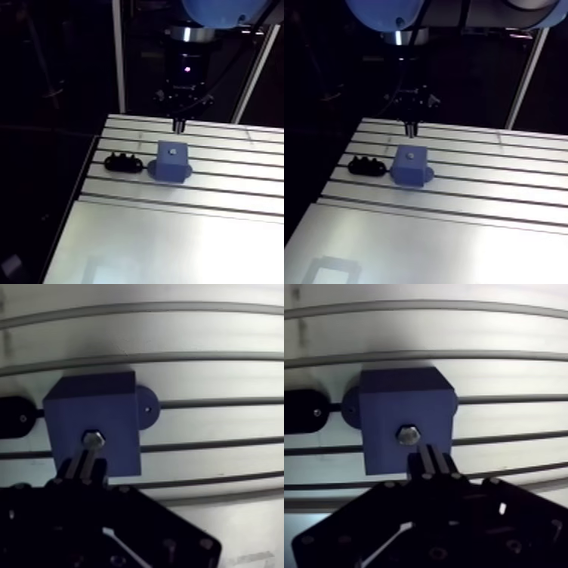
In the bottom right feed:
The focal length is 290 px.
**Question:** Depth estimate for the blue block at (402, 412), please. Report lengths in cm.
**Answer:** roughly 23 cm

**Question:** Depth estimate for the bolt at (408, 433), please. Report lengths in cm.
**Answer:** roughly 23 cm

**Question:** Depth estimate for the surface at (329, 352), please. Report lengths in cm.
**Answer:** roughly 26 cm

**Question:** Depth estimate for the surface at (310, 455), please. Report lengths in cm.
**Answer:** roughly 30 cm

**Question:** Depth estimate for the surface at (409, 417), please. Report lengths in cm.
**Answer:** roughly 23 cm

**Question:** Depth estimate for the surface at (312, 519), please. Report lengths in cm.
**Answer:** roughly 33 cm

